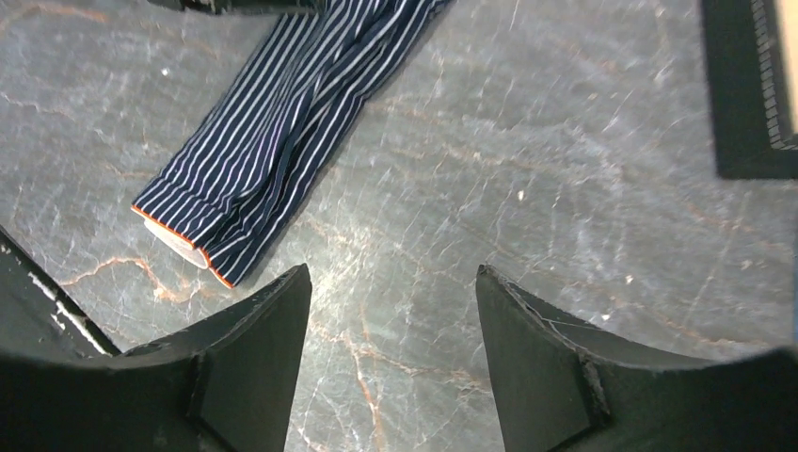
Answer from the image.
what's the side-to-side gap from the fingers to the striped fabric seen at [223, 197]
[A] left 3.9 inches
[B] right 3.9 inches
A
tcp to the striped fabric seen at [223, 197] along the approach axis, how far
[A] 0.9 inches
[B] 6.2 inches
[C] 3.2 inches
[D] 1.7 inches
C
